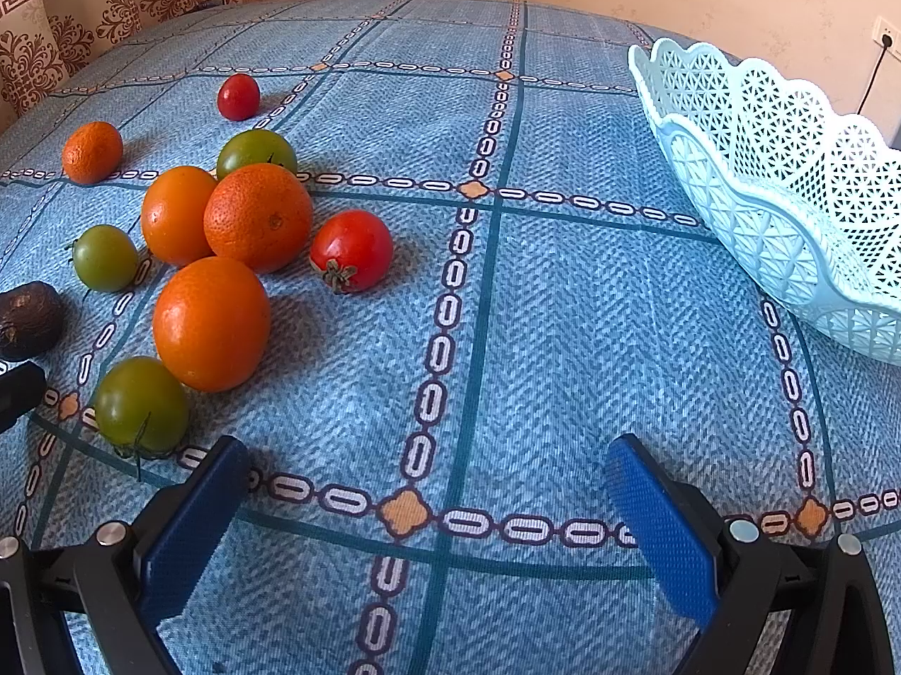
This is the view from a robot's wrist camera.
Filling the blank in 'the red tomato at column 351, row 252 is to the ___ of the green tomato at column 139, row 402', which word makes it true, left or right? Right.
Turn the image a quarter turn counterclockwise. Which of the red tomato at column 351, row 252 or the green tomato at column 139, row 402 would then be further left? The red tomato.
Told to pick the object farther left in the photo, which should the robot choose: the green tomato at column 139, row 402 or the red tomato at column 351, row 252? The green tomato.
